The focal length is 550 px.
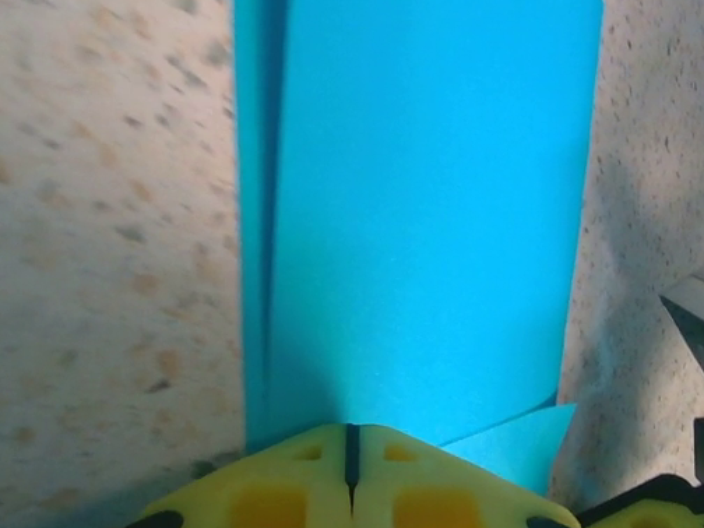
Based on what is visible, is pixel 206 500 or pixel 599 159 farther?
pixel 599 159

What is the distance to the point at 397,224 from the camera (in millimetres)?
98

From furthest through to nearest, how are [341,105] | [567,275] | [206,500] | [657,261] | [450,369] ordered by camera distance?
1. [657,261]
2. [567,275]
3. [450,369]
4. [341,105]
5. [206,500]

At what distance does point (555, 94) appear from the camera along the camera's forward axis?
13.2cm

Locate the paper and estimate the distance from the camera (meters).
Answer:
(416, 172), 0.101 meters

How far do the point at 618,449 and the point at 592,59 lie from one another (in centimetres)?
13.8

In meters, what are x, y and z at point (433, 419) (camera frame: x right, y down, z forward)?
(0.017, 0.032, 0.113)

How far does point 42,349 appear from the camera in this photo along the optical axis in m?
0.061

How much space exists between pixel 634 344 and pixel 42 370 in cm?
19.4

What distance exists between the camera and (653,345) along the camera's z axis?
21.1 centimetres

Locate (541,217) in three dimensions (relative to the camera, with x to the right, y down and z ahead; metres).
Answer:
(0.046, -0.012, 0.134)

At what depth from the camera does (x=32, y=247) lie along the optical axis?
0.059 meters

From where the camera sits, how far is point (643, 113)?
17.4cm

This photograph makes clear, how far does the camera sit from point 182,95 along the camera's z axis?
0.068 m

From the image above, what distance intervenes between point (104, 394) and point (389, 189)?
0.183 ft

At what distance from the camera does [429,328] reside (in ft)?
0.353

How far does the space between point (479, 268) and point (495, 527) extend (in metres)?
0.064
